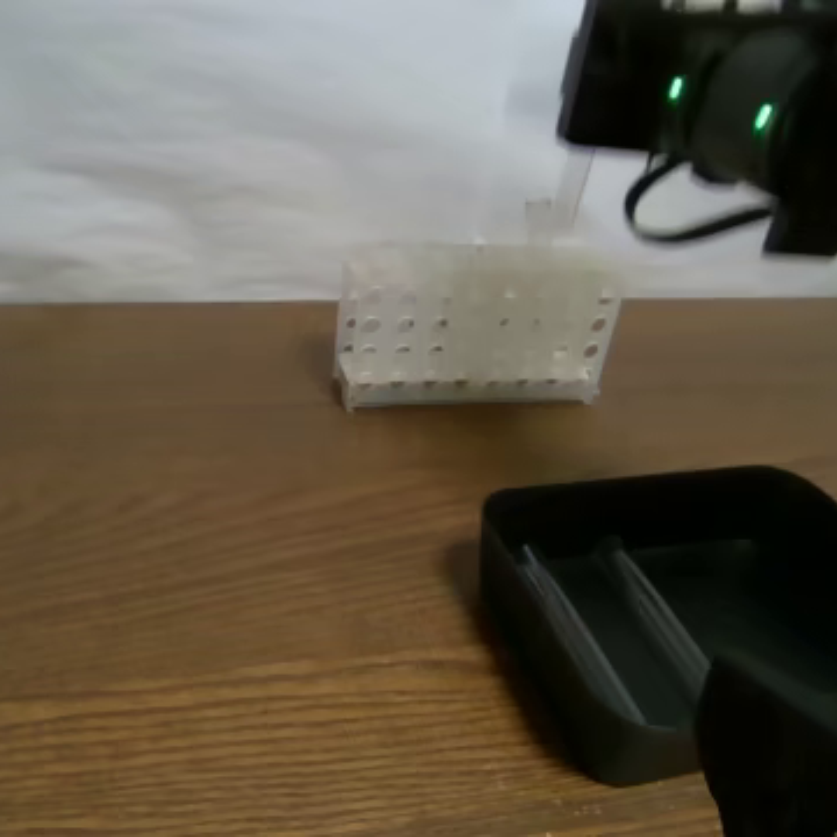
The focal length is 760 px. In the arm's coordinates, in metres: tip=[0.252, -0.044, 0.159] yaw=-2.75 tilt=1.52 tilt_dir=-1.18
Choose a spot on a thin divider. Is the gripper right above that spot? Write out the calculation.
Thin divider: pixel (645, 612)
Going straight down, the gripper lands: below the image
Error right in the image ~ 0.149 m
Error up in the image ~ 0.204 m
Image right, in the arm's axes = (cos(yaw), sin(yaw)) = (cos(-2.75), sin(-2.75)) = (-0.924, -0.382)
Image up, in the arm's axes = (-sin(yaw), cos(yaw)) = (0.382, -0.924)
Move = error right * image right + error up * image up = 0.149 * (-0.924, -0.382) + 0.204 * (0.382, -0.924) = (-0.060, -0.245) m
Target = tip + move = (0.252, -0.044) + (-0.060, -0.245) = (0.192, -0.289) m
Distance to move = sqrt((-0.060)**2 + (-0.245)**2) = 0.252 m
Lined up (within 0.02 m)? 0.252 >= 0.02, so no
